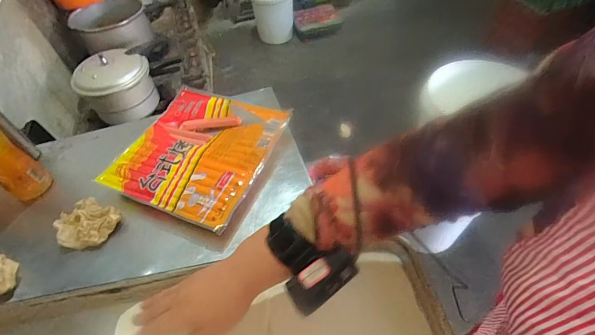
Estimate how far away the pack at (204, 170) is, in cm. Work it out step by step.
Opposite edges: (95, 180), (290, 112)
Actual span ~ 40.7 cm
Span in pixels = sqrt((290 - 95)**2 + (180 - 112)**2) = 207 px
Focal length ~ 320 px
Distance from the camera = focal length * actual span / span in pixels = 320 * 40.7 / 207 = 62.9 cm
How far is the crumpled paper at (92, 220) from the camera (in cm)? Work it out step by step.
Opposite edges: (53, 222), (120, 222)
Actual span ~ 11.7 cm
Span in pixels = 120 - 53 = 67 px
Distance from the camera = focal length * actual span / span in pixels = 320 * 11.7 / 67 = 55.9 cm
